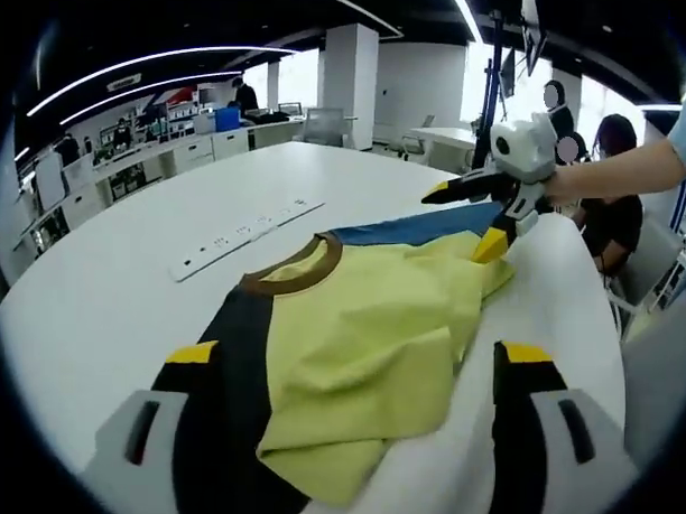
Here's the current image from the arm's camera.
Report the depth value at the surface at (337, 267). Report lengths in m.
0.276 m

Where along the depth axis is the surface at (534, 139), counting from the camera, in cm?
16.7 cm

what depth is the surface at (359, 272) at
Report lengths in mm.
267 mm

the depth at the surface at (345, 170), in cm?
61.0 cm

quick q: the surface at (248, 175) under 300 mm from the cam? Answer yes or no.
no

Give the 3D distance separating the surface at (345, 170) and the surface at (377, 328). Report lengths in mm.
519 mm

